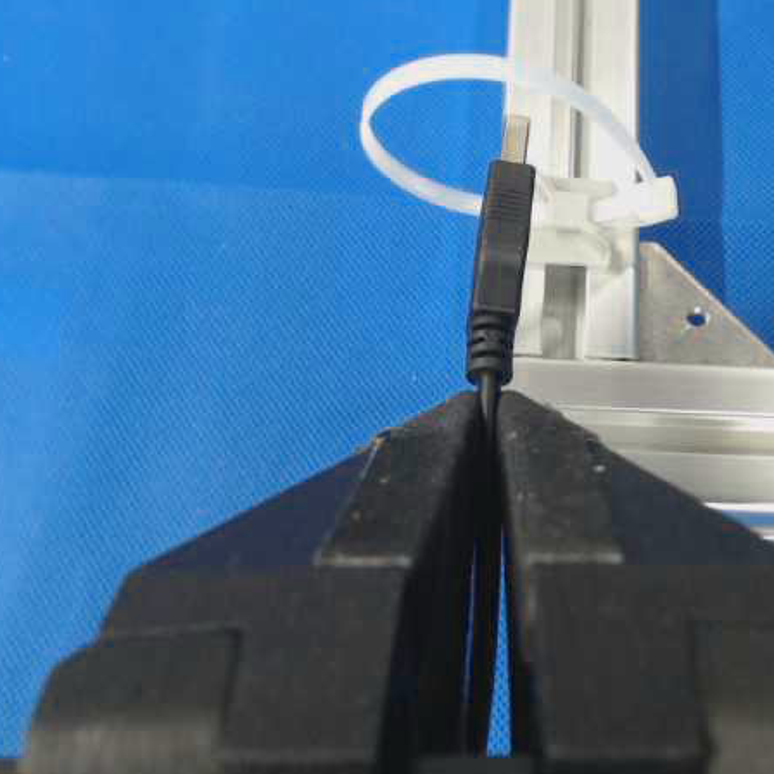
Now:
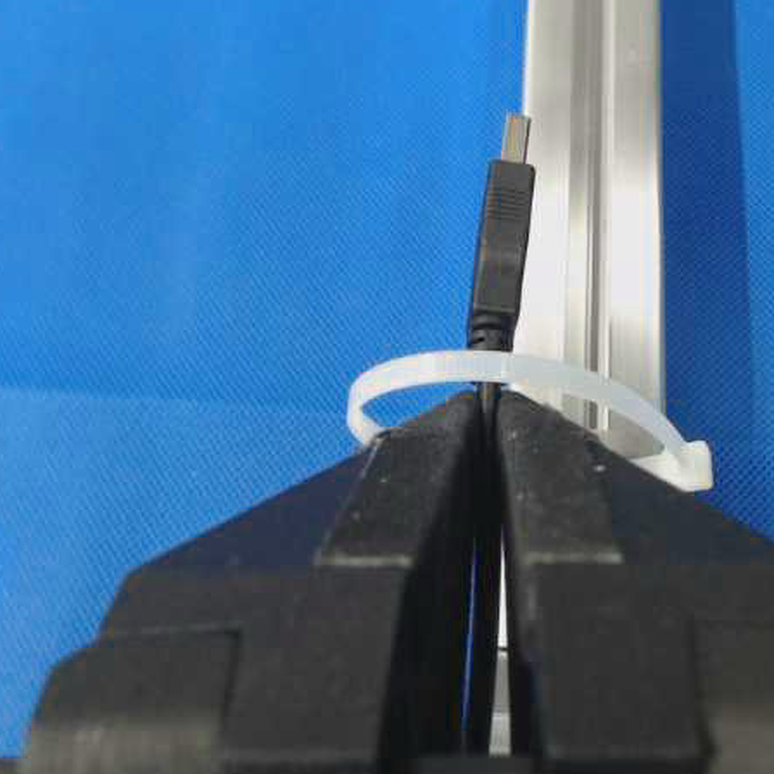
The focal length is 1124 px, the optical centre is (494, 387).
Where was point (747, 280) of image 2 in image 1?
[718, 83]
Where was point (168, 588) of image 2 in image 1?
on the gripper
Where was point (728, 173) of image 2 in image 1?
out of view
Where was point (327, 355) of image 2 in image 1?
[340, 146]
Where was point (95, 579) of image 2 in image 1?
[136, 330]
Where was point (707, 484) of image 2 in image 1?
[676, 212]
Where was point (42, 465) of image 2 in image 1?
[86, 238]
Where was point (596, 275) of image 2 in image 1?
[582, 62]
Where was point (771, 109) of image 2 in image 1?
out of view
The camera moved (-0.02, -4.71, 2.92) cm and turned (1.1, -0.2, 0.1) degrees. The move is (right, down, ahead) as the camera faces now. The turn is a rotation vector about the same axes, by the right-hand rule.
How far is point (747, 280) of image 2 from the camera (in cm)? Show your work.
Match in image 1: (718, 83)
Lens distortion: small
With the camera's turn undone = (718, 83) rotated by (-1.1, 0.2, -0.1) degrees = (720, 105)
Shift in y = 105 - 280 = -175 px
Pixels from centre = 105 - 387 = -282 px
Depth = (focal length * move down - pixels from centre * move ahead) / shift = (1124 * (-4.71) - (-282) * 2.92) / (-175) = (-5294.04 - (-823.44)) / (-175) = -4470.6 / (-175) = 25.5 cm
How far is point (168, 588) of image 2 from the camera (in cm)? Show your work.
Match in image 1: it moves with the camera, so can't triangulate
Depth by eye: about 7.6 cm
